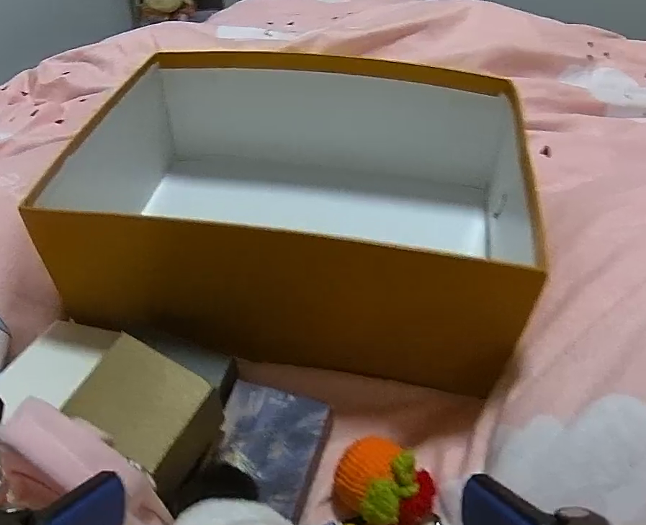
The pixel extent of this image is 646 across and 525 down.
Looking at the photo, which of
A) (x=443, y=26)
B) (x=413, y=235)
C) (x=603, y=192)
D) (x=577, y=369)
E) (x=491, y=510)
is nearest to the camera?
(x=491, y=510)

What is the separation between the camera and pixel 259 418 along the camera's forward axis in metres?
0.281

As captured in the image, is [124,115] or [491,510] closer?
[491,510]

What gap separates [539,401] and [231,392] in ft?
0.553

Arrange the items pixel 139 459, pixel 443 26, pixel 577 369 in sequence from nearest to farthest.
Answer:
pixel 139 459, pixel 577 369, pixel 443 26

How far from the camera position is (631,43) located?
974 mm

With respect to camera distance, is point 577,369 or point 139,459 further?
point 577,369

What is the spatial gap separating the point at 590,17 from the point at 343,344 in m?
1.899

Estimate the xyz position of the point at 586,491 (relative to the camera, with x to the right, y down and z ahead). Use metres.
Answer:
(0.118, 0.095, 0.201)

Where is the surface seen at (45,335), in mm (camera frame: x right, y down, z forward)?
(-185, 44, 327)

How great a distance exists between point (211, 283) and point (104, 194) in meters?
0.150

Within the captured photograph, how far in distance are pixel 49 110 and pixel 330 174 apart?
398 millimetres

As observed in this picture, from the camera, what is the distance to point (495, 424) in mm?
263

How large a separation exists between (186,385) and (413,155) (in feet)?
0.986

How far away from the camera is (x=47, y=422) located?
0.567 feet

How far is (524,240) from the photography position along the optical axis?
295 mm

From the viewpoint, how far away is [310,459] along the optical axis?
266 mm

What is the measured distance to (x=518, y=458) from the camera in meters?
0.233

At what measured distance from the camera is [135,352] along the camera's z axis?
9.91 inches

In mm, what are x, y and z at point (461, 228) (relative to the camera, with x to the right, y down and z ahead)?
(113, -30, 434)

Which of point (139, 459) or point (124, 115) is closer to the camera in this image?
point (139, 459)

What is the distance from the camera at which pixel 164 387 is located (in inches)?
9.50

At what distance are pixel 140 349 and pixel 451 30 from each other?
2.061ft
